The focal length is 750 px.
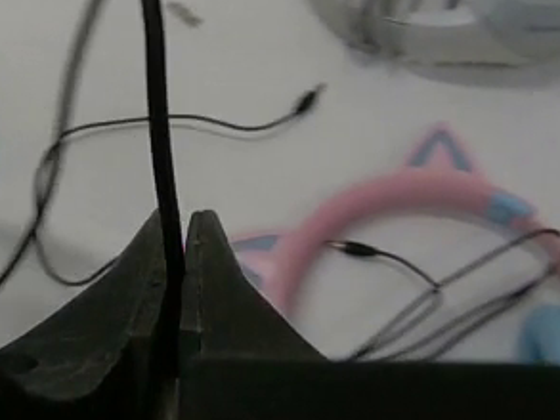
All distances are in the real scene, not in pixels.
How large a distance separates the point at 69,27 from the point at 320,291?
0.26m

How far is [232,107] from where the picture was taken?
19.68 inches

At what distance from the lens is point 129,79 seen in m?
0.51

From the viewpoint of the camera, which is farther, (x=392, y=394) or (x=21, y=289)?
(x=21, y=289)

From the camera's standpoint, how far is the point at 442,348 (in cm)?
43.4

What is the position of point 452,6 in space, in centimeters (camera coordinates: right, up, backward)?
(11.0, 13.2, -48.4)

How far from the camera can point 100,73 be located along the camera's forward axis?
506 mm

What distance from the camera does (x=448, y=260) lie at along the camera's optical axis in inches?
18.00

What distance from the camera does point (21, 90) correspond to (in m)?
0.50

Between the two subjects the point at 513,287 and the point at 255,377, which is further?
the point at 513,287

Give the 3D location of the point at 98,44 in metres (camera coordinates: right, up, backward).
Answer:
(-0.129, 0.117, -0.517)

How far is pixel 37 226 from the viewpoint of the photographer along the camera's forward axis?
45.3 centimetres

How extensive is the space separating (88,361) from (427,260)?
1.297ft

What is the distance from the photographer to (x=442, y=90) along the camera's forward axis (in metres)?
0.52

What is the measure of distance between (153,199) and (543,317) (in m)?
0.23

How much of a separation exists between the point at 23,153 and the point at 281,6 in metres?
0.21

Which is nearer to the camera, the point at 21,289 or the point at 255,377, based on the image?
the point at 255,377

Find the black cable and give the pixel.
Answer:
(150, 23)
